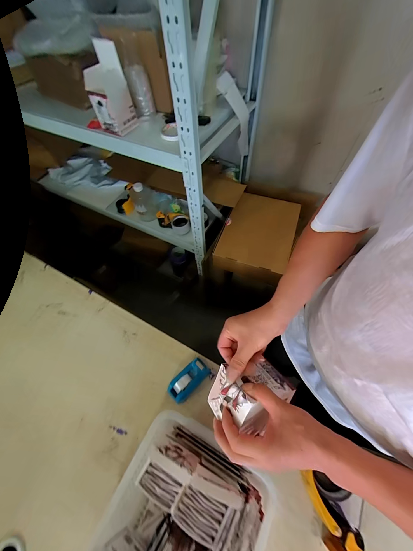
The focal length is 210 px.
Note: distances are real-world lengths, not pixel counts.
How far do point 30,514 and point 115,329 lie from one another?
0.42 meters

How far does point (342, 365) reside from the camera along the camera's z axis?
0.30 metres

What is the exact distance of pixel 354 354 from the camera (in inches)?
10.78

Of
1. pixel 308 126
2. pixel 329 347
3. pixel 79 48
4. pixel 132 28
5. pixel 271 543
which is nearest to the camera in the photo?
pixel 329 347

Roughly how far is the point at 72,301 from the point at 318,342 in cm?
74.6

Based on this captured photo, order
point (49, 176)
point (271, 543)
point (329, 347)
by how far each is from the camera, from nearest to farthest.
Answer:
1. point (329, 347)
2. point (271, 543)
3. point (49, 176)

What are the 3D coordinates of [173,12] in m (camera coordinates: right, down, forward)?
(-0.059, -0.468, 0.372)

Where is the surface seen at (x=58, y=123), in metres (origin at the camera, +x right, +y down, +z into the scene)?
(-0.533, -0.546, 0.751)

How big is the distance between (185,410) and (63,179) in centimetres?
141.1

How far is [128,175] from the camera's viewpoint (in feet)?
3.31

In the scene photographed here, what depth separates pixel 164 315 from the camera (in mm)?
1566

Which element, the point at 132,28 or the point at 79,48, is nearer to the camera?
the point at 132,28

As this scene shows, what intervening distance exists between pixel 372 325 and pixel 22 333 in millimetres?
881

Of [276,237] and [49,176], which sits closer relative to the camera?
[276,237]

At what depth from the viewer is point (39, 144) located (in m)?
1.21

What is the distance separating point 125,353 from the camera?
0.61 m

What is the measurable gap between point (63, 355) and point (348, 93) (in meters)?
1.27

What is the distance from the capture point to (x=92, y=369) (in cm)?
58.0

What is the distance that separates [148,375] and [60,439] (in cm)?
25.6

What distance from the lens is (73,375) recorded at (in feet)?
1.89

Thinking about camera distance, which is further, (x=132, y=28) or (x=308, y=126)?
(x=308, y=126)

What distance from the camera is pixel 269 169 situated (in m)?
1.11

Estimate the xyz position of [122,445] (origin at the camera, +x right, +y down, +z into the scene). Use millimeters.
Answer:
(-204, 413, 509)
